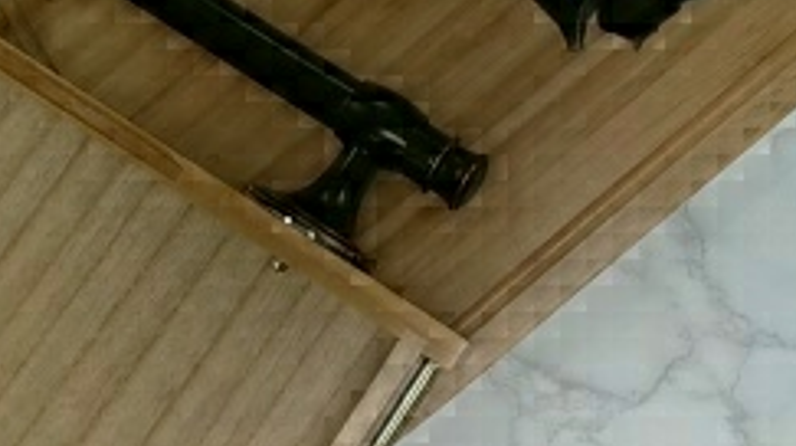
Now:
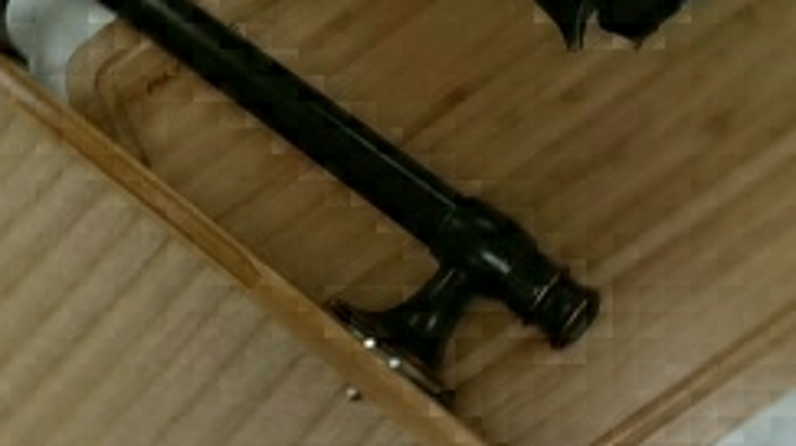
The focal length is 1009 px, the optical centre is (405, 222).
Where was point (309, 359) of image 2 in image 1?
[235, 240]
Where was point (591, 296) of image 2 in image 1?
[479, 161]
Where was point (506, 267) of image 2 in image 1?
[402, 141]
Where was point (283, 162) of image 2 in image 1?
[185, 58]
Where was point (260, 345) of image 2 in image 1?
[187, 233]
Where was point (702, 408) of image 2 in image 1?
[586, 247]
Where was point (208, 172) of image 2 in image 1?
[116, 75]
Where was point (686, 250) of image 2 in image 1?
[563, 110]
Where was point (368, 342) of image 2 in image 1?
[287, 219]
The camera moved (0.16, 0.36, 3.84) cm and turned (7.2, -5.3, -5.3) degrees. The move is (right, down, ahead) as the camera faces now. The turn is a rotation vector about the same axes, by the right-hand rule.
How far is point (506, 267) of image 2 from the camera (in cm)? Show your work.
Match in image 1: (402, 141)
Lens distortion: small
Corrected for the turn = (402, 141) rotated by (-7.2, 5.3, 5.3) degrees = (497, 272)
Parallax in x = 497 - 506 = -9 px, too small to triangulate
Depth: about 33.6 cm
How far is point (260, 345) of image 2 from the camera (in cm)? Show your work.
Match in image 1: (187, 233)
Lens distortion: small
Corrected for the turn = (187, 233) rotated by (-7.2, 5.3, 5.3) degrees = (276, 344)
Parallax in x = 276 - 260 = 16 px
Pixels from centre = 276 - 405 = -129 px
Depth = (focal length * move right - pixels from centre * move ahead) / parallax = (1009 * 0.16 - (-129) * 3.84) / 16 = (161.44 - (-495.36)) / 16 = 656.8 / 16 = 41.0 cm
